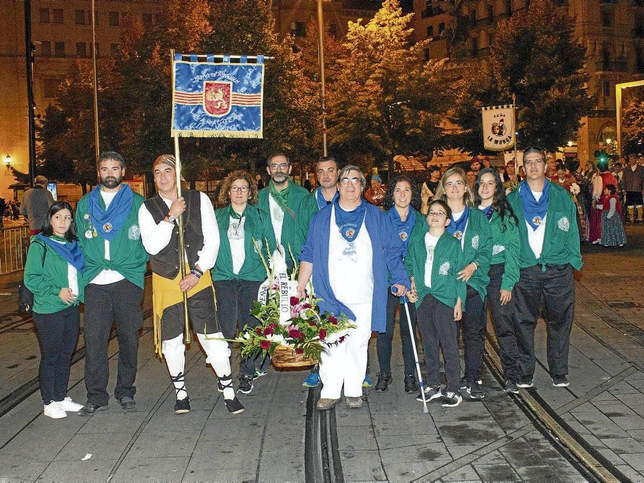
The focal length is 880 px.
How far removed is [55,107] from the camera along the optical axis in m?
61.4

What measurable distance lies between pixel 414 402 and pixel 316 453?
1595 mm

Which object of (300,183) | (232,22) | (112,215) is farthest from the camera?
(300,183)

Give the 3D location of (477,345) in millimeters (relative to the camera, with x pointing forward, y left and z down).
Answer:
(7650, -1345, 902)

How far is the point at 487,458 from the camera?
5880 mm

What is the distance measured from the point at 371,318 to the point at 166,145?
31.9 m

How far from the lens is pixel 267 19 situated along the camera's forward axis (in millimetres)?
36216

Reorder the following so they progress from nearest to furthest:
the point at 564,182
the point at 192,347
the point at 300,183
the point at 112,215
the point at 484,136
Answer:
the point at 112,215
the point at 192,347
the point at 564,182
the point at 484,136
the point at 300,183

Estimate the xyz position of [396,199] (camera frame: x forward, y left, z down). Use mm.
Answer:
(7810, -659, -374)

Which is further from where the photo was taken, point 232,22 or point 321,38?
point 232,22

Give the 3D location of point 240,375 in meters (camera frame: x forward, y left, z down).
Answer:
(8.13, 0.76, 1.24)

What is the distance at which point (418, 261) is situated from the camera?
297 inches

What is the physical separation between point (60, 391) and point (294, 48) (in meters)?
54.7

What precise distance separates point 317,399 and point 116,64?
118ft

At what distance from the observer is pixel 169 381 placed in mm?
8421

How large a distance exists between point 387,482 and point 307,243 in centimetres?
254

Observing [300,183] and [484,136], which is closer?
[484,136]

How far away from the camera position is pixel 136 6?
75.7 metres

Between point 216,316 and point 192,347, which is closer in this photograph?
point 216,316

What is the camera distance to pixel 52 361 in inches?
288

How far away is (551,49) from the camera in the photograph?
42578 millimetres

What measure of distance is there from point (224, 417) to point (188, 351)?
2.96 m

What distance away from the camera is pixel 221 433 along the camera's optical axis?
21.9ft
